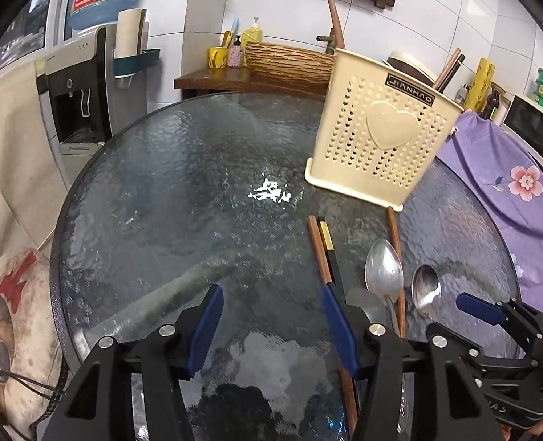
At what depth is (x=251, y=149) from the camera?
29.5cm

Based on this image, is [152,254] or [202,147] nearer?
[152,254]

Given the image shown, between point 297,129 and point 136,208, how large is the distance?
0.983 feet

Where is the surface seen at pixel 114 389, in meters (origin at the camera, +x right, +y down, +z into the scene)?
(-0.049, 0.051, 0.040)

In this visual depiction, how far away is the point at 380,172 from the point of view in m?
0.22

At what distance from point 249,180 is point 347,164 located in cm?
10.9

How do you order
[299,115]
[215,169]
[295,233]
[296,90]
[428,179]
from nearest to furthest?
[295,233] < [215,169] < [428,179] < [299,115] < [296,90]

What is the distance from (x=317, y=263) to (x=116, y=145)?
1.081 feet

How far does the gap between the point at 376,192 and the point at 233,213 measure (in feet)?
0.55

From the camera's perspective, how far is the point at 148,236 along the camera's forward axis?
17.1cm

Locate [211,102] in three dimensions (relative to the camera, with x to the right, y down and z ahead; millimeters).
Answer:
(-131, -259, 428)

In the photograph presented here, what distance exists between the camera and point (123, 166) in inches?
9.25

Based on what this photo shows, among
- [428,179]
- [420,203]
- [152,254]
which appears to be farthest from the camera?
[428,179]

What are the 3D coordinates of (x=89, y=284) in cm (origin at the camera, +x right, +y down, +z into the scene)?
(-14.6, 4.9, 12.8)

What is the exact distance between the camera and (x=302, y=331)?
138mm

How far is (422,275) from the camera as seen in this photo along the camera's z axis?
15.8 cm

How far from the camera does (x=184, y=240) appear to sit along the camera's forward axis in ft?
0.58

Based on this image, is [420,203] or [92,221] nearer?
[92,221]

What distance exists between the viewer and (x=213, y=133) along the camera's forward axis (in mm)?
318

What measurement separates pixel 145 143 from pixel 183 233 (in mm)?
196

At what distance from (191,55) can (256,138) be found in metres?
0.69

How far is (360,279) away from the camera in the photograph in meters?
0.17

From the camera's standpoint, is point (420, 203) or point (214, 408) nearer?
point (214, 408)
